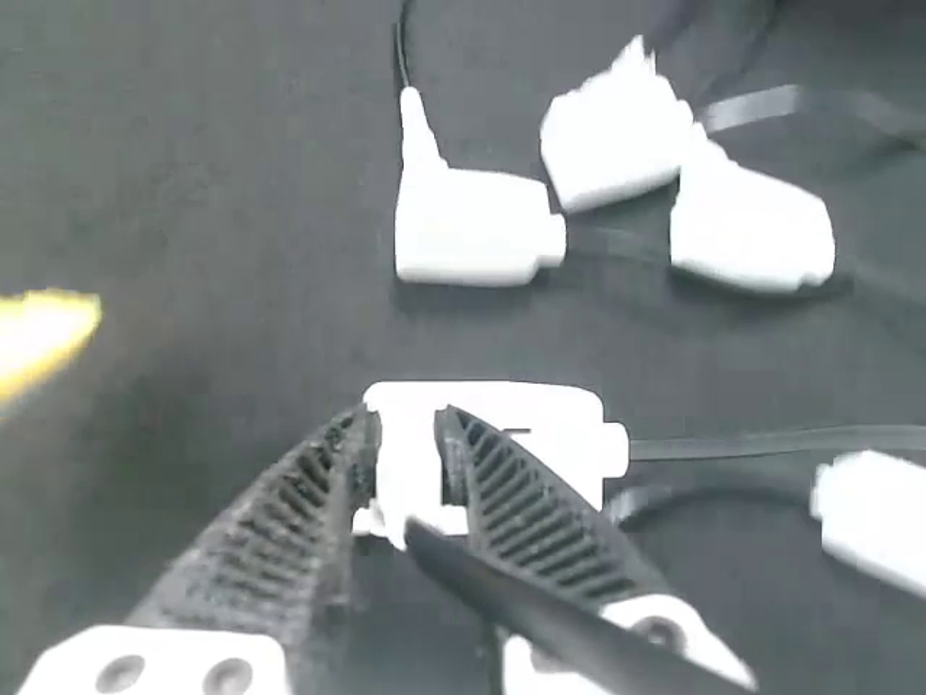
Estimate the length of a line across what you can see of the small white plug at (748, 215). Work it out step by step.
Actual size ≈ 5.7 cm
Edge pixels: (679, 194), (834, 242)
Apparent size = √((834 - 679)² + (242 - 194)²) = 162 px
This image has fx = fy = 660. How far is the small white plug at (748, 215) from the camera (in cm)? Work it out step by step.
Distance from the camera = focal length · actual size / apparent size = 660 · 5.7 / 162 = 23.2 cm
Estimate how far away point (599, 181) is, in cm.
23.7
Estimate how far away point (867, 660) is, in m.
0.216
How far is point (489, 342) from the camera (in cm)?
22.6
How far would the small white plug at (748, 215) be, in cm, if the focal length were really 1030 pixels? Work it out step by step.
Distance from the camera = focal length · actual size / apparent size = 1030 · 5.7 / 162 = 36.2 cm
